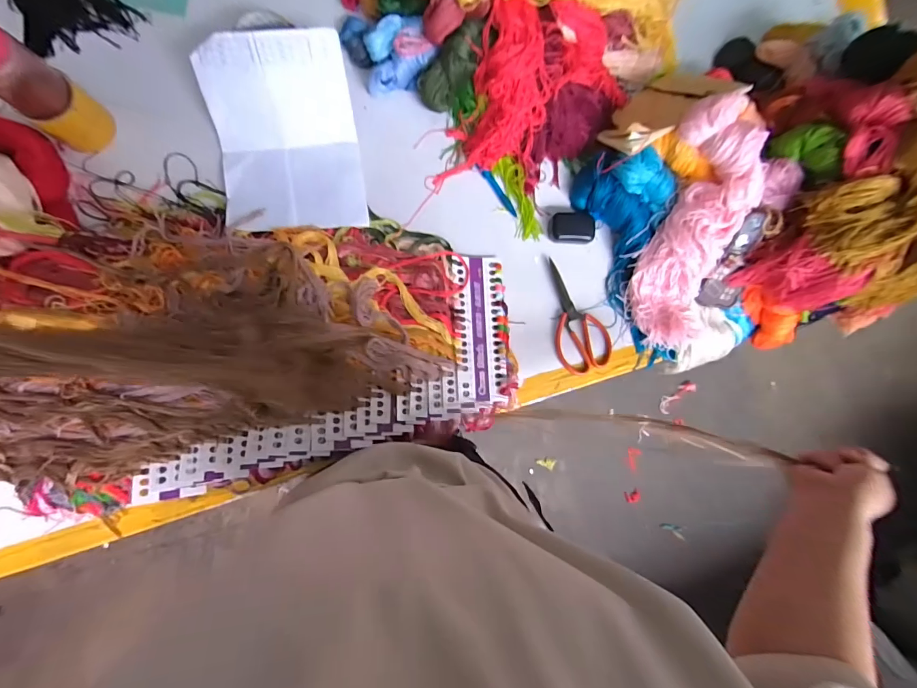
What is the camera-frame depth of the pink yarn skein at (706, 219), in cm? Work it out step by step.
Opposite edges: (743, 91), (663, 346)
True span parallel to the image plane: about 43.2 cm
Span in pixels = sqrt((743 - 663)^2 + (346 - 91)^2) = 267 px
Focal length: about 390 px
Depth = focal length * true span / span in pixels = 390 * 43.2 / 267 = 63.1 cm
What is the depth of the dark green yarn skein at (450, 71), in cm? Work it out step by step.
Opposite edges: (484, 20), (424, 105)
True span parallel to the image plane: about 16.6 cm
Span in pixels = sqrt((484 - 424)^2 + (105 - 20)^2) = 104 px
Depth = focal length * true span / span in pixels = 390 * 16.6 / 104 = 62.3 cm
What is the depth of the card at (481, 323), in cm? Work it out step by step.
Opposite edges: (476, 255), (482, 409)
True span parallel to the image plane: about 25.3 cm
Span in pixels = sqrt((482 - 476)^2 + (409 - 255)^2) = 154 px
Depth = focal length * true span / span in pixels = 390 * 25.3 / 154 = 64.1 cm
